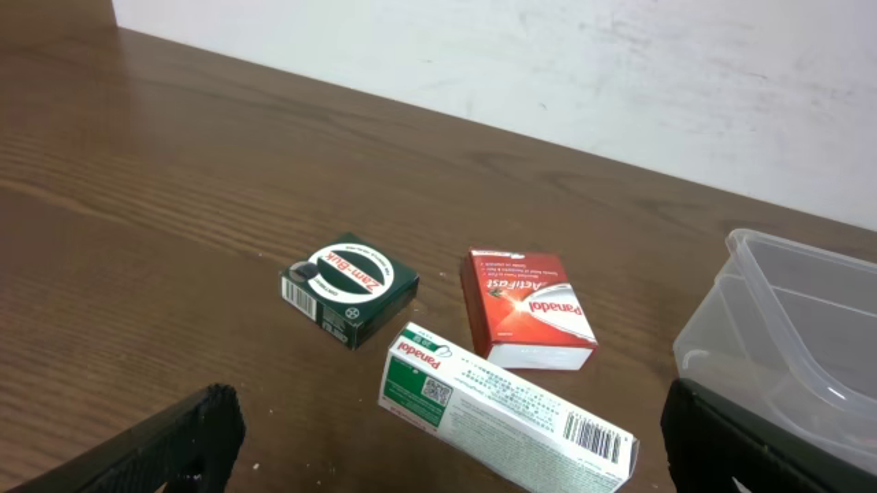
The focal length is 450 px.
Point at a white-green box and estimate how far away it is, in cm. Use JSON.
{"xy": [558, 451], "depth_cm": 19.7}
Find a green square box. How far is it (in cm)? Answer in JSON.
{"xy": [348, 286], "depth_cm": 27.9}
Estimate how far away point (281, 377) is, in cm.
25.1
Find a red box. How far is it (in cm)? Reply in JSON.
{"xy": [528, 321], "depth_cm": 28.2}
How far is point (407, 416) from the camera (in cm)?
24.0
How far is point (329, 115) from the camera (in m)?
0.523
